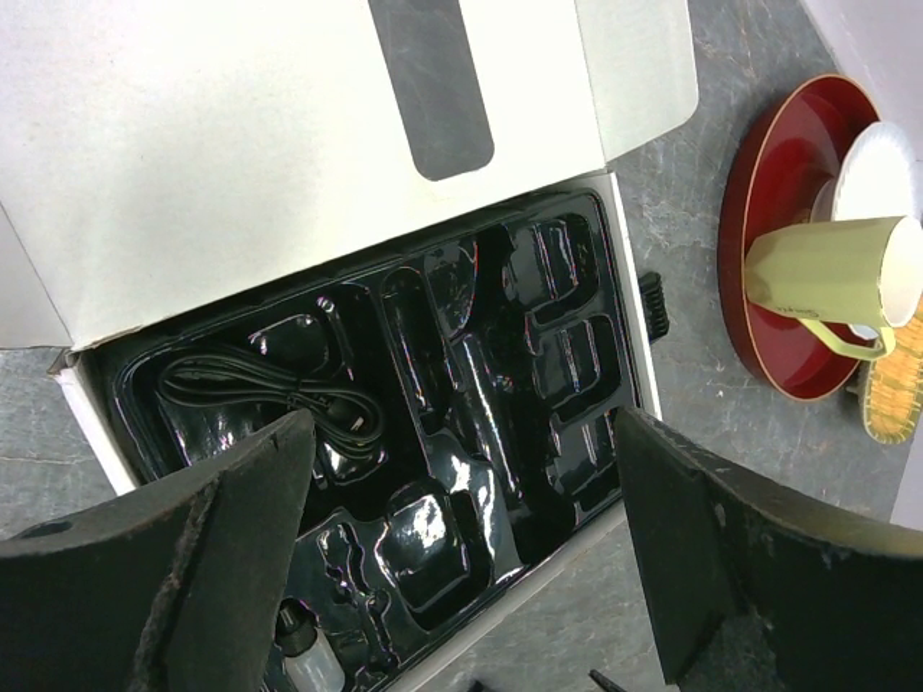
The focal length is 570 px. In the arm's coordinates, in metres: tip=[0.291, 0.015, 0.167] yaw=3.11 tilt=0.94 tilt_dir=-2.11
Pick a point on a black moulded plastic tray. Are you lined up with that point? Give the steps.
Black moulded plastic tray: at (479, 323)
Where the gripper would land if lowered straight down: (308, 367)
Gap right in the picture: about 0.088 m
Gap up in the picture: about 0.018 m
Picture right, in the arm's axes = (cos(yaw), sin(yaw)) = (cos(3.11), sin(3.11)) = (-1.000, 0.032)
Picture up, in the arm's axes = (-sin(yaw), cos(yaw)) = (-0.032, -1.000)
Move = gap right * picture right + gap up * picture up = 0.088 * (-1.000, 0.032) + 0.018 * (-0.032, -1.000) = (-0.089, -0.015) m
Goal = tip + move = (0.291, 0.015) + (-0.089, -0.015) = (0.202, 0.000) m
Distance to move = sqrt((-0.089)^2 + (-0.015)^2) = 0.090 m
Lined up (within 0.02 m)? 0.090 >= 0.02, so no
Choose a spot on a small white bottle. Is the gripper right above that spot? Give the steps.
Small white bottle: at (312, 666)
Where the gripper would land if lowered straight down: (308, 367)
Gap right in the picture: about -0.009 m
Gap up in the picture: about -0.132 m
Picture right, in the arm's axes = (cos(yaw), sin(yaw)) = (cos(3.11), sin(3.11)) = (-1.000, 0.032)
Picture up, in the arm's axes = (-sin(yaw), cos(yaw)) = (-0.032, -1.000)
Move = gap right * picture right + gap up * picture up = -0.009 * (-1.000, 0.032) + (-0.132) * (-0.032, -1.000) = (0.013, 0.132) m
Goal = tip + move = (0.291, 0.015) + (0.013, 0.132) = (0.304, 0.147) m
Distance to move = sqrt(0.013^2 + 0.132^2) = 0.133 m
Lined up (within 0.02 m)? 0.133 >= 0.02, so no
